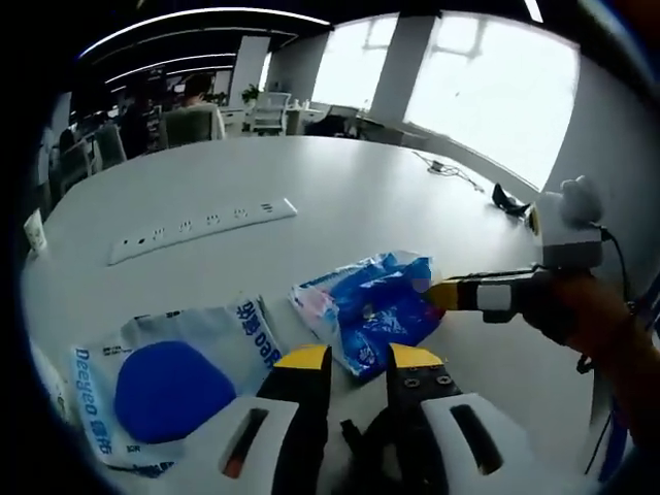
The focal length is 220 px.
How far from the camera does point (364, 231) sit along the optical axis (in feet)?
1.04

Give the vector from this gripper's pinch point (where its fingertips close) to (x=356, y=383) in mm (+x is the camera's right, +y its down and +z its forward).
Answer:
(6, 49, 23)

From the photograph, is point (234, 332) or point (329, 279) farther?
point (329, 279)

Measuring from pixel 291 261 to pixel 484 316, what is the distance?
204mm

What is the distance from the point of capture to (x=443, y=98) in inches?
69.88

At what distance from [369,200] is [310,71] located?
175.30 inches

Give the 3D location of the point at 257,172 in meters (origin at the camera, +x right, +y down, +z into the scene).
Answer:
(-0.197, -0.169, 0.403)

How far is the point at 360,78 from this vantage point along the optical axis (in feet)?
8.12

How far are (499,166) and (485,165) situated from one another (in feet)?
0.49

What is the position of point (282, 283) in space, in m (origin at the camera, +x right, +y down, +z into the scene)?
(-0.069, 0.029, 0.207)

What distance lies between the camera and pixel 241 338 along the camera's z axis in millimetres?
141

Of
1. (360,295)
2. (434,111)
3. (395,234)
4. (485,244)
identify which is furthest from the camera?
(434,111)

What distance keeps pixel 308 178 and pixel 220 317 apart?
1.142 ft

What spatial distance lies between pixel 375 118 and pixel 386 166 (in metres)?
2.39

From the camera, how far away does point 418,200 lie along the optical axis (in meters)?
0.48

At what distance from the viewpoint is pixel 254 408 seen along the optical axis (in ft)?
0.18

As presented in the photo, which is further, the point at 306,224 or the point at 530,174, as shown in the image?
the point at 530,174

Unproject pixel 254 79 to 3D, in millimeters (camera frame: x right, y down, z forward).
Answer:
(-2162, -3852, 3314)

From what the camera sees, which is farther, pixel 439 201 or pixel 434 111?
pixel 434 111

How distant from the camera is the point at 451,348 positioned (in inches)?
7.46

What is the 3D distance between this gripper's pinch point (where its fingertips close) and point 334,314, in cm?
2.9

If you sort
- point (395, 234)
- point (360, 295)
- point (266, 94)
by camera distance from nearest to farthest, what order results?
point (360, 295), point (395, 234), point (266, 94)

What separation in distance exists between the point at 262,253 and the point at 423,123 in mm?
2548

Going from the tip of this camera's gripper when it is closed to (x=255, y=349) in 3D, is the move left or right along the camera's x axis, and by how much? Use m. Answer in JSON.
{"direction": "left", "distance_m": 0.068}

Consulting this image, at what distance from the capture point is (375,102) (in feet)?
7.90

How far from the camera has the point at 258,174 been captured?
0.40 m

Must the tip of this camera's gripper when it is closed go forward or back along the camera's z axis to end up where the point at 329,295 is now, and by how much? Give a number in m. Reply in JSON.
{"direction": "forward", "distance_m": 0.050}
